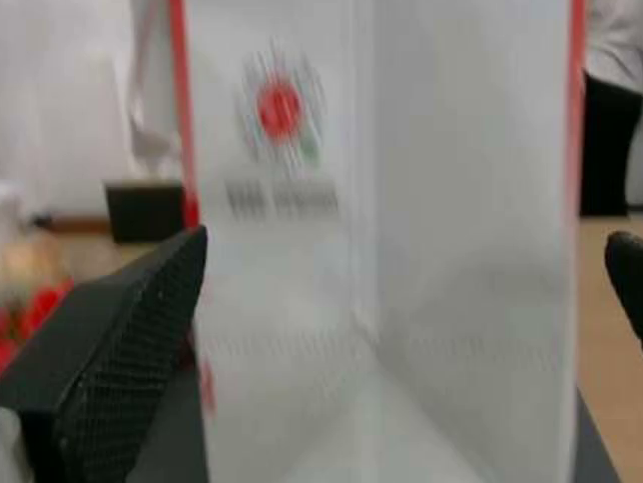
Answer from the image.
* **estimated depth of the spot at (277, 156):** 9.2 inches
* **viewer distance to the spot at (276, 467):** 10.7 inches
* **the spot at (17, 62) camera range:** 35.4 inches
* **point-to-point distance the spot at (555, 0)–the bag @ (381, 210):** 4.0 inches
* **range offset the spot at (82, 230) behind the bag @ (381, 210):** 26.2 inches
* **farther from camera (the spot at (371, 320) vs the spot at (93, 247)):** the spot at (93, 247)
